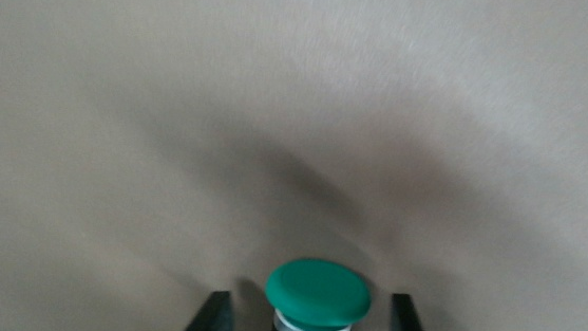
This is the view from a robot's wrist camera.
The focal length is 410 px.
**Question:** How far are the pincers' tips from the button @ (317, 307), in millimetres?
**Answer:** Approximately 24mm.

